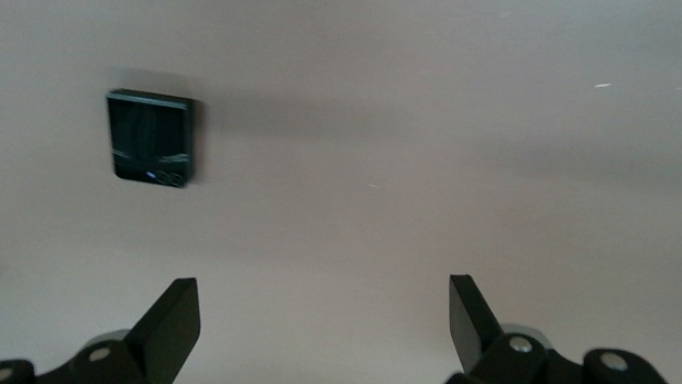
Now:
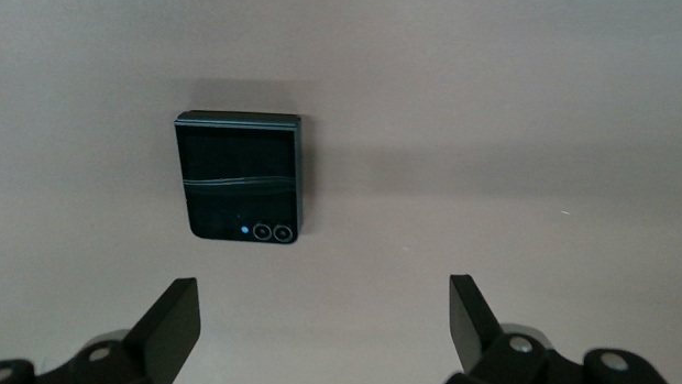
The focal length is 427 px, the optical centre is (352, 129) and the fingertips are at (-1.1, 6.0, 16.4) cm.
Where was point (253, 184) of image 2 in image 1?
[158, 144]
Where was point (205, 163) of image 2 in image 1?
[126, 126]
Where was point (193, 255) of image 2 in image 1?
[116, 192]
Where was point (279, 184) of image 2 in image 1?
[175, 145]
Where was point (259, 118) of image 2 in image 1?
[164, 99]
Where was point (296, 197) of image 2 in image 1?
[186, 156]
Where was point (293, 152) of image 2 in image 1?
[182, 124]
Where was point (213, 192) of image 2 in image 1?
[131, 146]
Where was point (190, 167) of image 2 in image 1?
[117, 128]
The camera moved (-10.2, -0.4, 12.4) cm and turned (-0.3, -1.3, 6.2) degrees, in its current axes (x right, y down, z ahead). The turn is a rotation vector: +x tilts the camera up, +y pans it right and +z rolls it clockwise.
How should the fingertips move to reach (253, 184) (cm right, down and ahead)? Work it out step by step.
Match in image 1: (158, 144)
Lens distortion: small
Corrected for the turn = (158, 144) rotated by (0.3, 1.3, -6.2) degrees = (172, 162)
Parallax in x = 172 - 253 = -81 px
Pixels from centre = 172 - 352 = -180 px
Depth = (focal length × move right - pixels from centre × move ahead) / parallax = (427 × (-10.2) - (-180) × 12.4) / (-81) = (-4355.4 - (-2232)) / (-81) = -2123.4 / (-81) = 26.2 cm
Right of the camera = (x - centre x) × depth / focal length = (253 - 352) × 26.2 / 427 = -6.1 cm
Down from the camera = (y - centre y) × depth / focal length = (184 - 129) × 26.2 / 427 = 3.4 cm
Offset = (right, down, depth) - fingertips = (-6.1, 3.4, 26.2) - (-1.1, 6.0, 16.4) = (-5.0, -2.6, 9.8) cm
Is that point where the fingertips would close? no
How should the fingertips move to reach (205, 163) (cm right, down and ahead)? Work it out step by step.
Match in image 1: (126, 126)
Lens distortion: small
Corrected for the turn = (126, 126) rotated by (0.3, 1.3, -6.2) degrees = (139, 147)
Parallax in x = 139 - 205 = -66 px
Pixels from centre = 139 - 352 = -213 px
Depth = (focal length × move right - pixels from centre × move ahead) / parallax = (427 × (-10.2) - (-213) × 12.4) / (-66) = (-4355.4 - (-2641.2)) / (-66) = -1714.2 / (-66) = 26.0 cm
Right of the camera = (x - centre x) × depth / focal length = (205 - 352) × 26.0 / 427 = -9.0 cm
Down from the camera = (y - centre y) × depth / focal length = (163 - 129) × 26.0 / 427 = 2.1 cm
Offset = (right, down, depth) - fingertips = (-9.0, 2.1, 26.0) - (-1.1, 6.0, 16.4) = (-7.9, -3.9, 9.6) cm
Is that point where the fingertips would close? no
